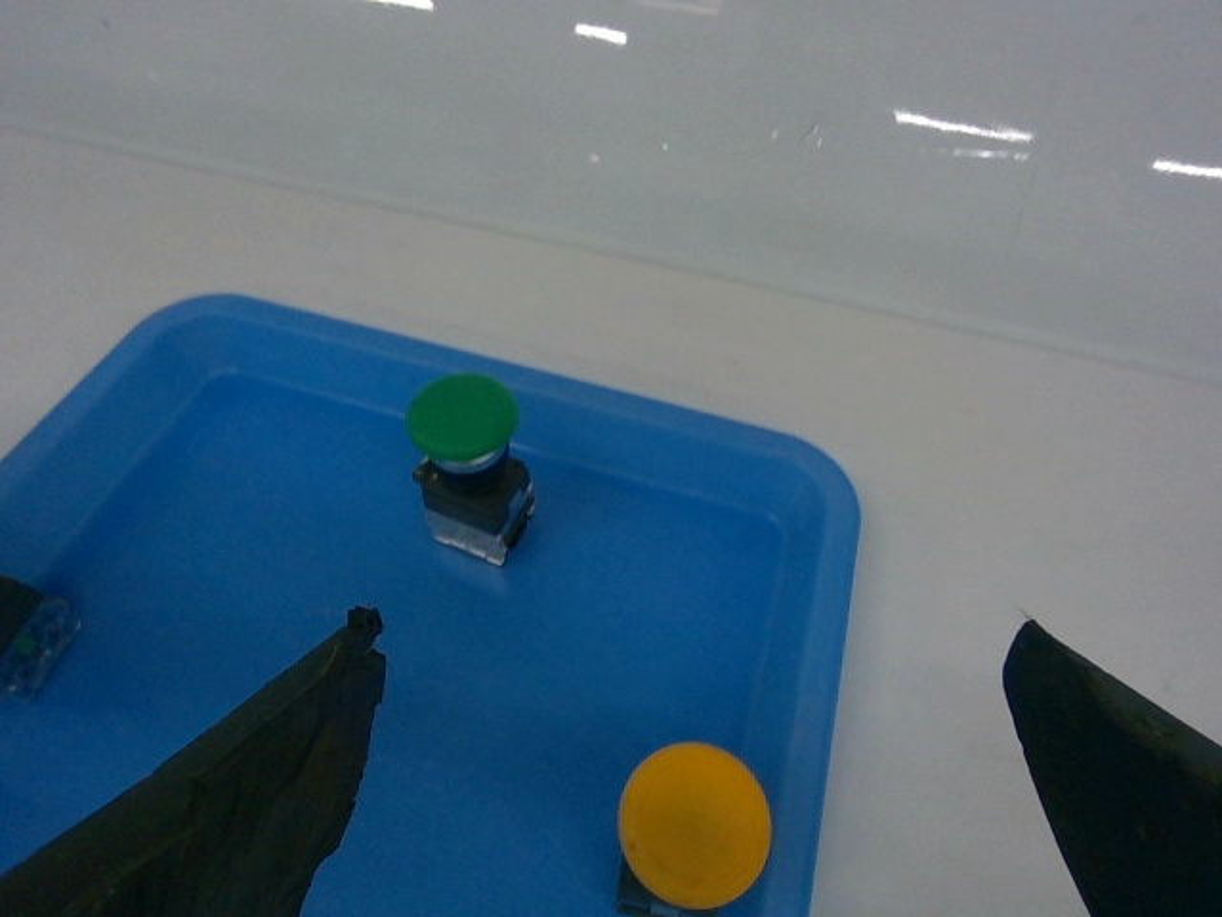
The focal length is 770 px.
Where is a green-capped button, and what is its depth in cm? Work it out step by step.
Location: (463, 423)
Edges: (405, 420), (518, 420)
Span in pixels = 518 - 405 = 113 px
Real span: about 4.0 cm
Distance from the camera = focal length * real span / span in pixels = 770 * 4.0 / 113 = 27.3 cm
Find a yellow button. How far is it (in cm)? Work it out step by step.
Location: (692, 828)
Edges: (617, 829), (772, 829)
Span in pixels = 772 - 617 = 155 px
Real span: about 4.0 cm
Distance from the camera = focal length * real span / span in pixels = 770 * 4.0 / 155 = 19.9 cm
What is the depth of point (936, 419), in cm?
39.7
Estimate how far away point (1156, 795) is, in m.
0.076
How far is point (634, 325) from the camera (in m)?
0.428
